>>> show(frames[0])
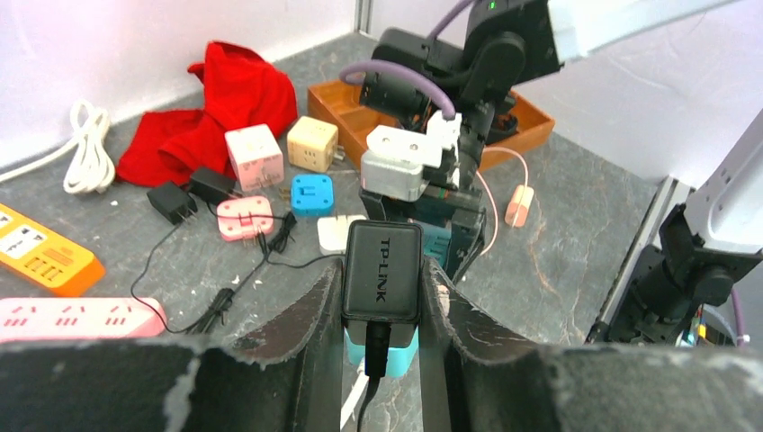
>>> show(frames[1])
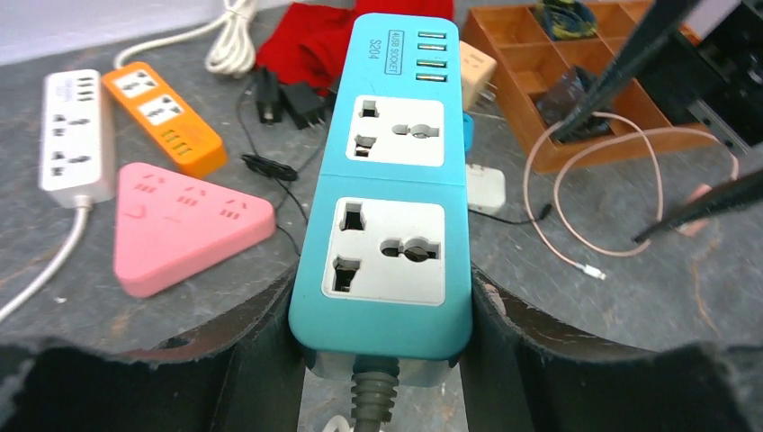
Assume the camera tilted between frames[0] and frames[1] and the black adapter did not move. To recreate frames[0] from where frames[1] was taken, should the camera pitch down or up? Up.
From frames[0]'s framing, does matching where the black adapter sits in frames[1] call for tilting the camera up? No.
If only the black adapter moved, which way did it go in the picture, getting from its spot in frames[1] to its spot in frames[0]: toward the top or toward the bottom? Toward the bottom.
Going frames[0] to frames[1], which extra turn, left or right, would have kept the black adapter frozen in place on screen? Right.
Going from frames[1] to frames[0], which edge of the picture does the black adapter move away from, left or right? Right.
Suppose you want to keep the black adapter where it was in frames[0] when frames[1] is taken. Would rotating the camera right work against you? No.
